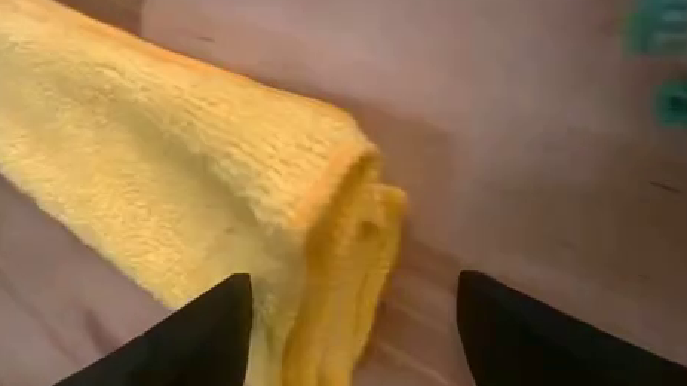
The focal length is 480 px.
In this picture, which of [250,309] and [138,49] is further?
[138,49]

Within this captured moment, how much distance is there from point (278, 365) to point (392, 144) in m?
0.059

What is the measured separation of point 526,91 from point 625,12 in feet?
0.066

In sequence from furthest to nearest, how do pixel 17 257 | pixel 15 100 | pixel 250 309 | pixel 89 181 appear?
pixel 17 257 > pixel 15 100 > pixel 89 181 > pixel 250 309

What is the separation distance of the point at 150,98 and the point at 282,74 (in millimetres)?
41

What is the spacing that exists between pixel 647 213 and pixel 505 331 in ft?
0.111

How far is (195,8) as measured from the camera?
14.7 centimetres

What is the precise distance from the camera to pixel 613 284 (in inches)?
3.70

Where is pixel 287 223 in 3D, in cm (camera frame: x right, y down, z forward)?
(-1.2, 0.7, 10.4)

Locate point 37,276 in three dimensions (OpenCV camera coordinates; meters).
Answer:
(-0.164, 0.045, 0.244)

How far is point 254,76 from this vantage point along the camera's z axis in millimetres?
137

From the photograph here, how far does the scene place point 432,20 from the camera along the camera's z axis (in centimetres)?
10.7

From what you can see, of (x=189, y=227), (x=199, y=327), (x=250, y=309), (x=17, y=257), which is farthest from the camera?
(x=17, y=257)

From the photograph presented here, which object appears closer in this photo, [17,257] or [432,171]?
[432,171]

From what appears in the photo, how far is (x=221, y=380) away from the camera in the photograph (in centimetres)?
7.9

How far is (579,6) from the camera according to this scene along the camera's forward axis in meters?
0.091

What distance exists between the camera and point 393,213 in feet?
0.377

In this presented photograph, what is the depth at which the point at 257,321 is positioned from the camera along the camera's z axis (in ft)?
0.378

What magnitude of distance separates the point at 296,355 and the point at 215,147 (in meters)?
0.055

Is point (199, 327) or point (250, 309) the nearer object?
point (199, 327)

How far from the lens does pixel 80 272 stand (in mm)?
215

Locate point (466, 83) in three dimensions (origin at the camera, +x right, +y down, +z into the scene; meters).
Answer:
(0.026, -0.023, 0.104)
